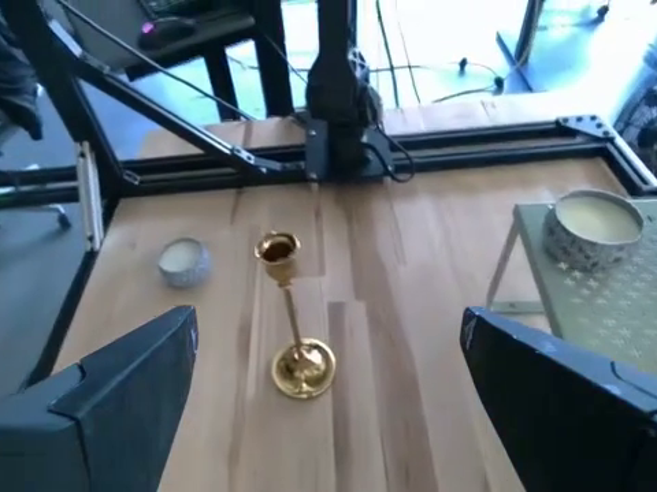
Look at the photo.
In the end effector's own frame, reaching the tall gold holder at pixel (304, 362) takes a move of 3 mm to the left, 220 mm down and 295 mm forward.
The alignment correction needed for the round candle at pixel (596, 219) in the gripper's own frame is 209 mm to the right and 39 mm down.
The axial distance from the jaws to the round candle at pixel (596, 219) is 214 mm.
